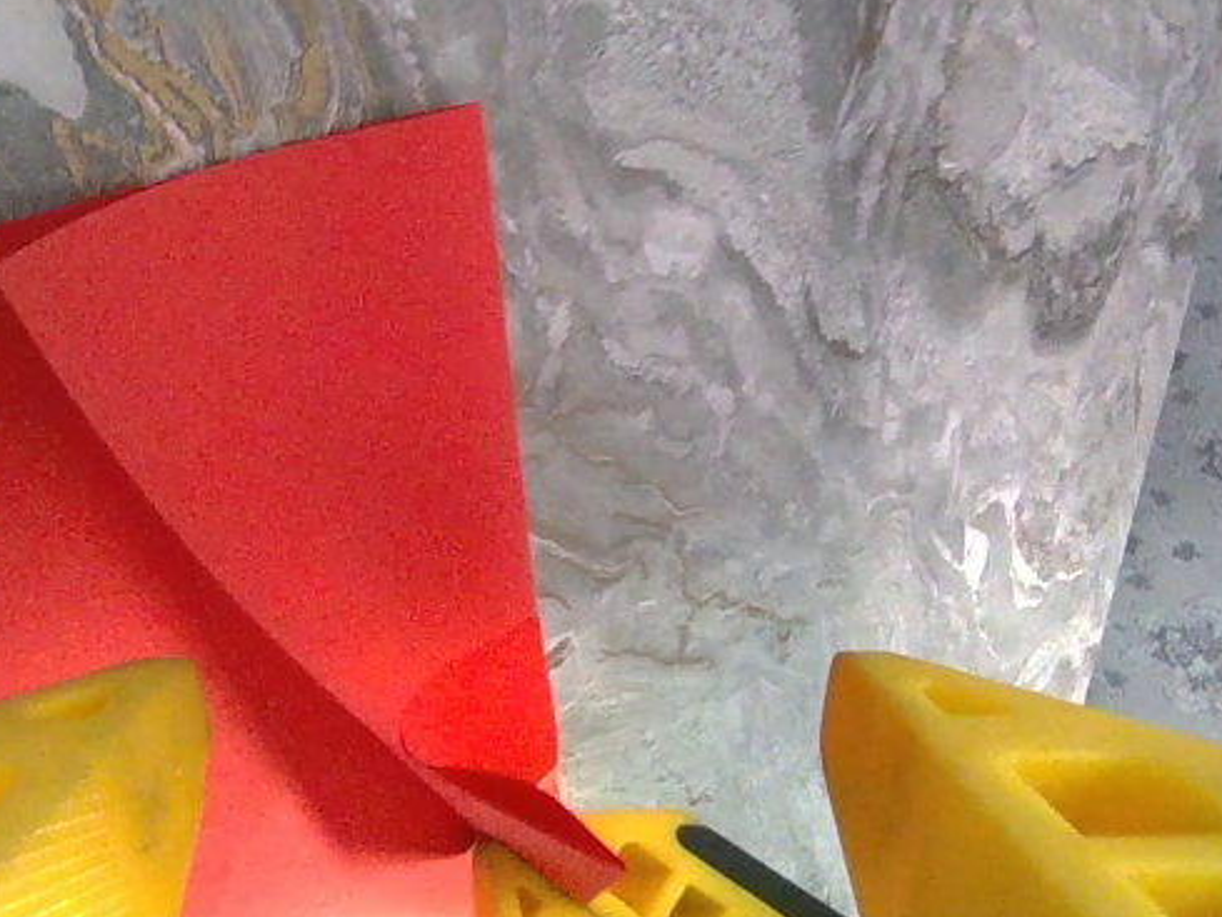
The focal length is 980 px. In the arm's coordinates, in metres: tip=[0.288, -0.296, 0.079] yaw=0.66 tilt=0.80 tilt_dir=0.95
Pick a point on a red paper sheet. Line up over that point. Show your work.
Red paper sheet: at (193, 416)
Going straight down, the gripper lands at: (194, 517)
Gap right in the picture ~ 0.001 m
Gap up in the picture ~ 0.014 m
Picture right, in the arm's axes = (cos(yaw), sin(yaw)) = (cos(0.66), sin(0.66)) = (0.790, 0.613)
Picture up, in the arm's axes = (-sin(yaw), cos(yaw)) = (-0.613, 0.790)
Move = gap right * picture right + gap up * picture up = 0.001 * (0.790, 0.613) + 0.014 * (-0.613, 0.790) = (-0.008, 0.012) m
New position = tip + move = (0.288, -0.296) + (-0.008, 0.012) = (0.280, -0.284) m
Distance to move = sqrt((-0.008)**2 + 0.012**2) = 0.014 m
Lined up before moving (within 0.02 m)? 0.014 < 0.02, so yes
